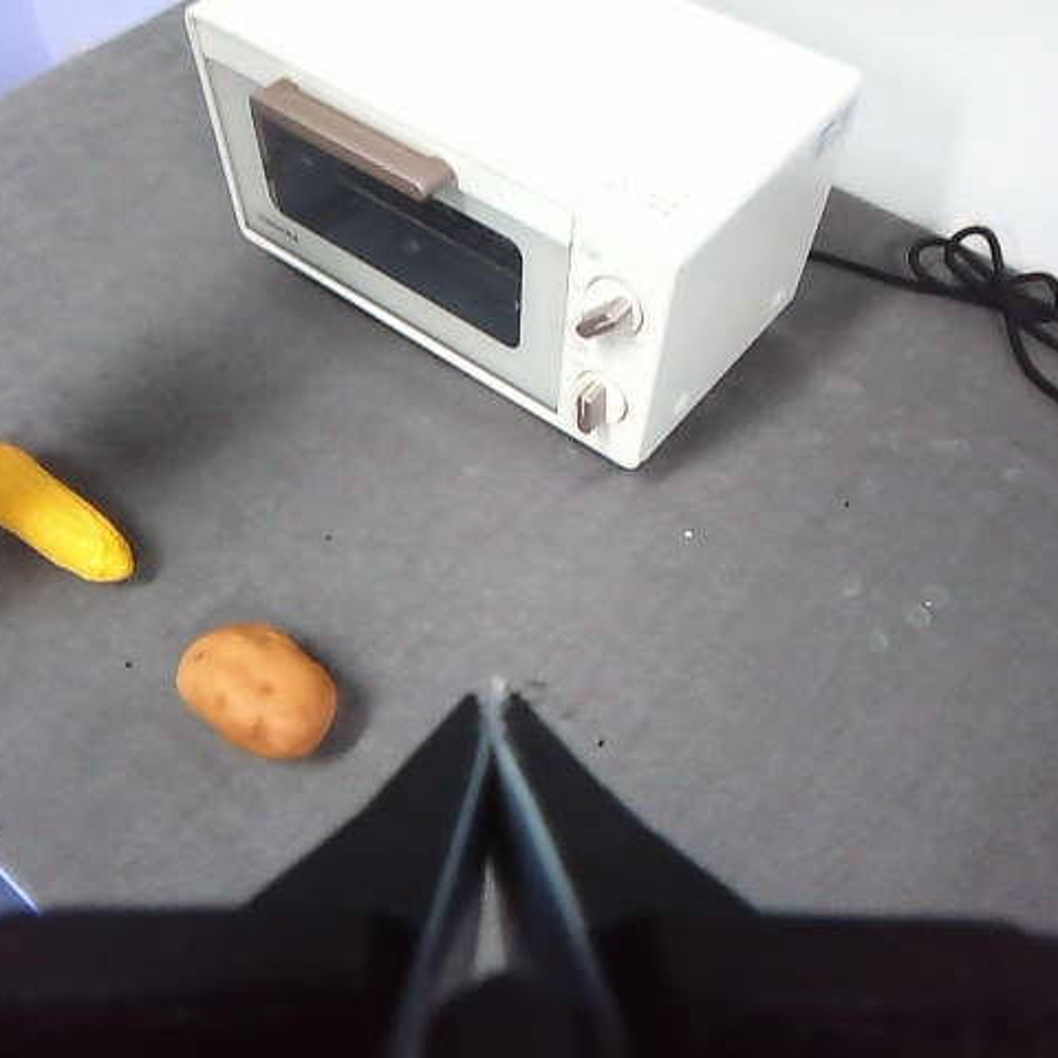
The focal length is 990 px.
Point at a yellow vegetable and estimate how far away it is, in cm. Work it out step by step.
Location: (9, 486)
Opposite edges: (28, 543), (71, 490)
Apparent size = √((71 - 28)² + (543 - 490)²) = 68 px
True size ≈ 4.0 cm
Distance = focal length · true size / apparent size = 990 · 4.0 / 68 = 58.2 cm
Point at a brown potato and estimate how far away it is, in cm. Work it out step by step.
Location: (245, 677)
Opposite edges: (200, 637), (319, 742)
Apparent size = √((319 - 200)² + (742 - 637)²) = 159 px
True size ≈ 8.9 cm
Distance = focal length · true size / apparent size = 990 · 8.9 / 159 = 55.4 cm
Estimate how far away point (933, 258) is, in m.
0.789
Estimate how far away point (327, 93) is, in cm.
57.9
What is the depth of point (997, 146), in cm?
73.5
